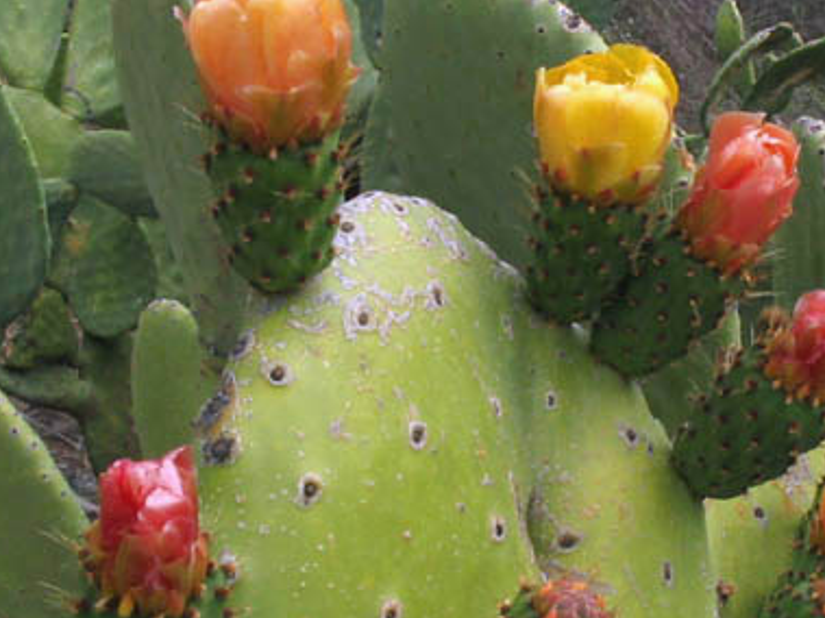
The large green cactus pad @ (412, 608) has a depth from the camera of 67cm.
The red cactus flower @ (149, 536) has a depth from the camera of 57cm.
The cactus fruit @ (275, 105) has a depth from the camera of 61cm.
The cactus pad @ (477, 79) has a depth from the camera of 84cm.
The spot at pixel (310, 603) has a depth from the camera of 65cm.
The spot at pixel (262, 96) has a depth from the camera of 61cm.
